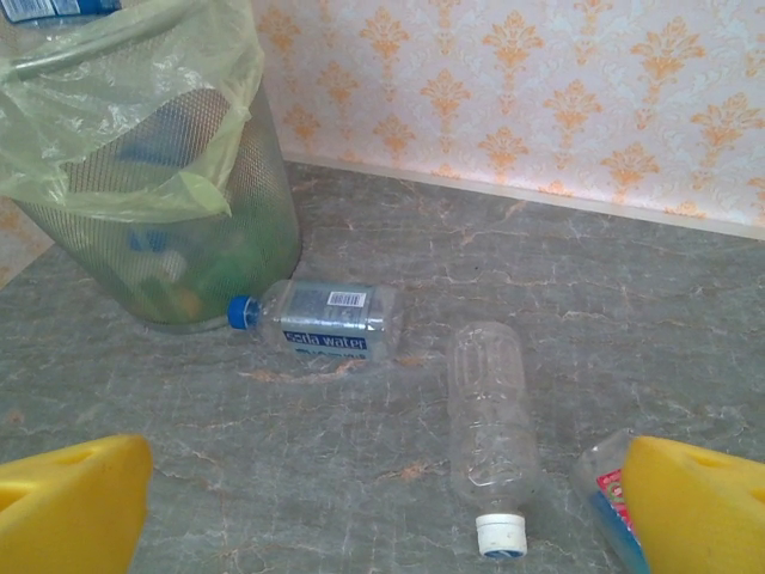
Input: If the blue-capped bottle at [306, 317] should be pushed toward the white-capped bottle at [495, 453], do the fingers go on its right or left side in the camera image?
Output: left
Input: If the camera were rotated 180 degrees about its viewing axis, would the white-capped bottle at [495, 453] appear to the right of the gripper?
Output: no
